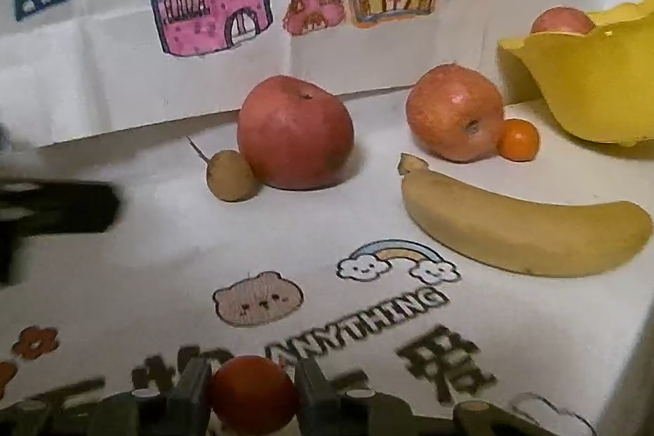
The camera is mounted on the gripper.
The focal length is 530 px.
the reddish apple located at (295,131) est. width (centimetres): 7.1
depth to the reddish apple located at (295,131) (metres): 0.297
